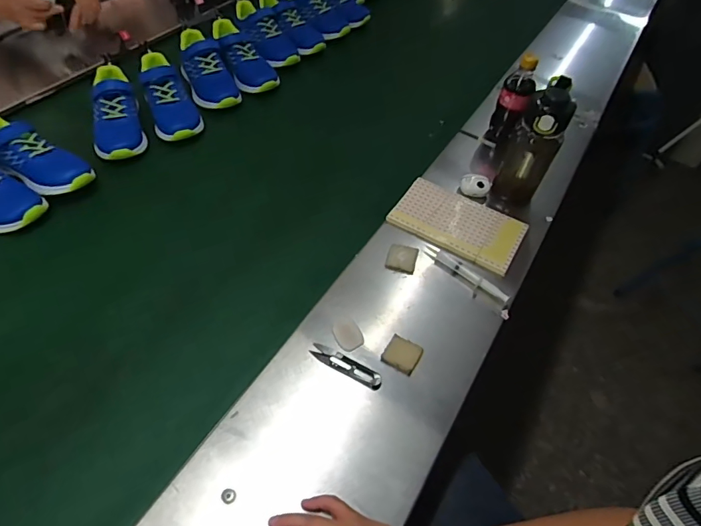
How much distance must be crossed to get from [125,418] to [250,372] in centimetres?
16.3

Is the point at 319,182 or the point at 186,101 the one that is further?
the point at 186,101

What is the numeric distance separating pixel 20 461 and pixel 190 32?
2.973ft

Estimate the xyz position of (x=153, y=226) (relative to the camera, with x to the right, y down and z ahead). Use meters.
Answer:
(-0.335, -0.061, 0.753)

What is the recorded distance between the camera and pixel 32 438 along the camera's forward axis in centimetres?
54.0

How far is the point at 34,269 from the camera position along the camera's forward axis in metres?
0.710

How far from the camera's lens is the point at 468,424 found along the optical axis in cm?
123.9

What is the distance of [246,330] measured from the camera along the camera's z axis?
25.52 inches

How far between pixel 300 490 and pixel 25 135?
73.4 cm

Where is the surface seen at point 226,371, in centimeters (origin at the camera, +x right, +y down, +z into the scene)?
(-16.4, 14.4, 58.8)

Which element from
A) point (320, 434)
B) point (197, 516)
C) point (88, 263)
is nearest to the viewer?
point (197, 516)

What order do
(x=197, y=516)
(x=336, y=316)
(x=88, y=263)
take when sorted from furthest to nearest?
1. (x=88, y=263)
2. (x=336, y=316)
3. (x=197, y=516)

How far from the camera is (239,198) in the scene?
2.511ft

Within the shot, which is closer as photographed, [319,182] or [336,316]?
[336,316]

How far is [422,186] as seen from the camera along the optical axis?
2.643 ft

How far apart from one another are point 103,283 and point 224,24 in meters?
0.699

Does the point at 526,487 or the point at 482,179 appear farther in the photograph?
the point at 526,487

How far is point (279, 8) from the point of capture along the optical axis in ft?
3.646

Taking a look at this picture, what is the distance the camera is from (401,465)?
0.518 meters

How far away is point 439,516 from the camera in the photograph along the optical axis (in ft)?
1.744

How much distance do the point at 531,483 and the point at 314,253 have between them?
95.6cm

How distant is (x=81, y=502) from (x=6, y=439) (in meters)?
0.128

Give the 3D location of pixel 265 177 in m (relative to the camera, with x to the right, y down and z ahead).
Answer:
(-0.148, -0.148, 0.774)
